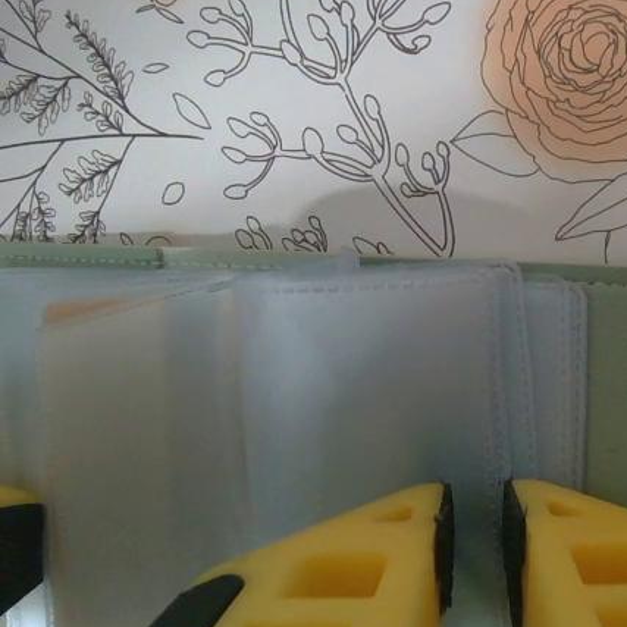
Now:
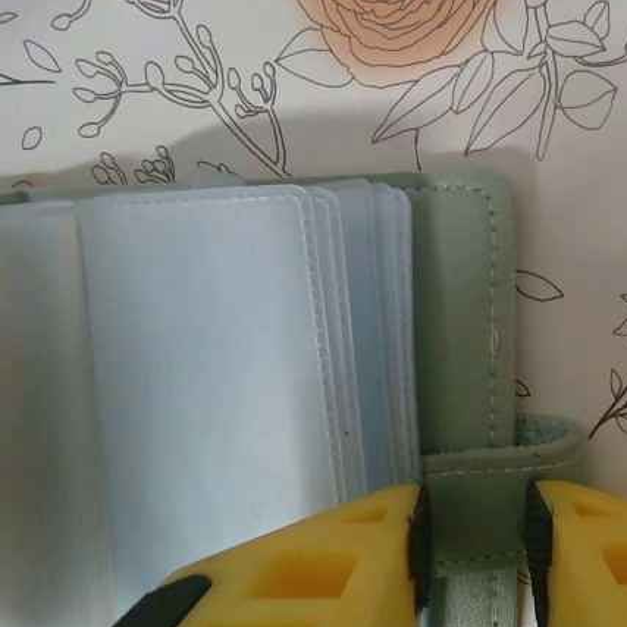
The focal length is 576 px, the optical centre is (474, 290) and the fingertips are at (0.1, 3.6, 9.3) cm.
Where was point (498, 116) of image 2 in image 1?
out of view
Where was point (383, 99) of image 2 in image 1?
[572, 194]
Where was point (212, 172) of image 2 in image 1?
[370, 251]
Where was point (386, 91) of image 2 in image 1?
[577, 187]
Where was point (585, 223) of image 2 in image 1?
out of view
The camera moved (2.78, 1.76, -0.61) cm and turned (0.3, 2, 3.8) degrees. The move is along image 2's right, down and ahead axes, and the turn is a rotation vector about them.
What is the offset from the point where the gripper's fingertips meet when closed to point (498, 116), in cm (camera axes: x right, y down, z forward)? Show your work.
Same point in image 1: out of view, so can't triangulate
Depth by eye ≈ 9.6 cm
Right of the camera = (x - centre x) * depth / focal length = (498 - 474) * 9.6 / 576 = 0.4 cm
Down from the camera = (y - centre y) * depth / focal length = (116 - 290) * 9.6 / 576 = -2.9 cm
Offset = (right, down, depth) - fingertips = (0.4, -2.9, 9.6) - (0.1, 3.6, 9.3) = (0.3, -6.5, 0.3) cm
Between the fingers? no
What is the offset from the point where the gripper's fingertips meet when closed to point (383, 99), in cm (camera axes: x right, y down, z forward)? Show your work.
Same point in image 1: (572, 194)
Lens distortion: small
With the camera's turn undone = (572, 194) rotated by (-0.3, -2, -3.8) degrees = (545, 192)
Disparity in x = 545 - 383 = 162 px
Pixels from centre = 545 - 474 = 71 px
Depth = (focal length * move right - pixels from centre * move ahead) / disparity = (576 * 2.78 - 71 * (-0.61)) / 162 = (1601.28 - (-43.31)) / 162 = 1644.59 / 162 = 10.2 cm
Right of the camera = (x - centre x) * depth / focal length = (383 - 474) * 10.2 / 576 = -1.6 cm
Down from the camera = (y - centre y) * depth / focal length = (99 - 290) * 10.2 / 576 = -3.4 cm
Offset = (right, down, depth) - fingertips = (-1.6, -3.4, 10.2) - (0.1, 3.6, 9.3) = (-1.7, -7.0, 0.9) cm
Between the fingers? no
